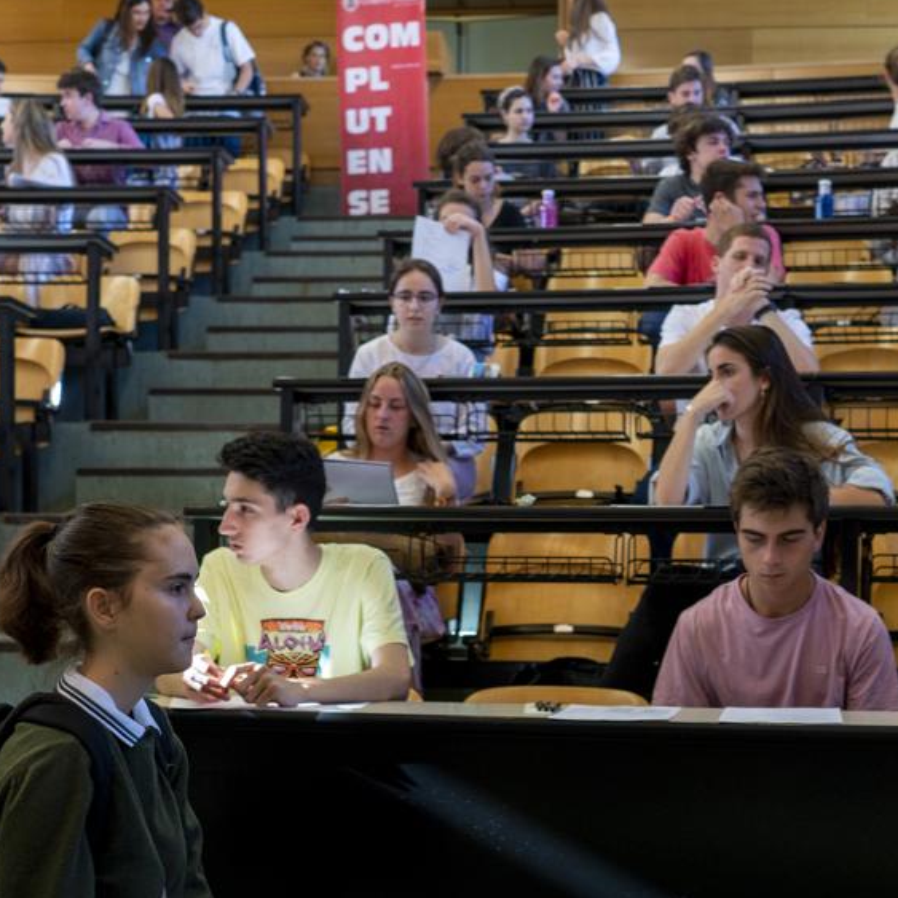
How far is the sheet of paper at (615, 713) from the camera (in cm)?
261.3
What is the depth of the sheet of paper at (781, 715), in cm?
256.0
